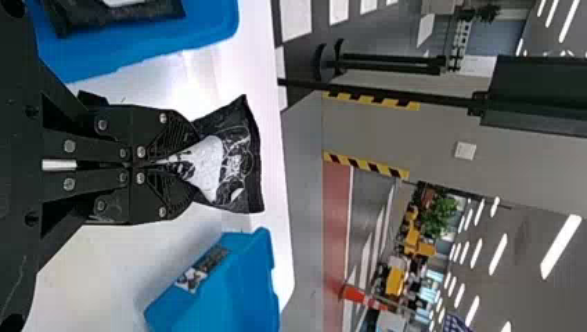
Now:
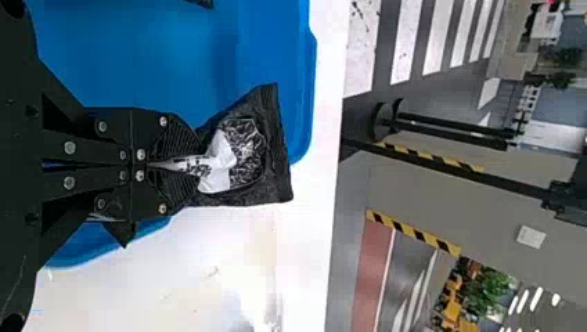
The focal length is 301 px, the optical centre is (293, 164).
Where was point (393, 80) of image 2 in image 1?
[332, 21]
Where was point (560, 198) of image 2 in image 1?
[481, 104]
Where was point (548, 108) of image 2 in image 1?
[480, 42]
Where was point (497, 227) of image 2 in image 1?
[438, 147]
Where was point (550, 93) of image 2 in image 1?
[479, 27]
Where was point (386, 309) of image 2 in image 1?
[354, 247]
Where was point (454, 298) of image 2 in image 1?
[413, 226]
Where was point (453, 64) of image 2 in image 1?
[389, 1]
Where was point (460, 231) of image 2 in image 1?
[408, 157]
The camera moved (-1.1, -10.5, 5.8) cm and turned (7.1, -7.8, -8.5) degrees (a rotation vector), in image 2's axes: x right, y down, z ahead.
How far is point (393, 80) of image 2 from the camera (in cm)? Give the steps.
Match in image 1: (332, 21)
Lens distortion: small
Corrected for the turn = (332, 21) rotated by (-7.1, 7.8, 8.5) degrees = (390, 71)
Parallax in y = 71 - 80 = -9 px, too small to triangulate
Estimated depth: about 243.8 cm
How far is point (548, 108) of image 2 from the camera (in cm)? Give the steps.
Match in image 1: (480, 42)
Lens distortion: small
Corrected for the turn = (480, 42) rotated by (-7.1, 7.8, 8.5) degrees = (549, 107)
Parallax in x = 549 - 548 = 1 px, too small to triangulate
Estimated depth: about 1011.0 cm
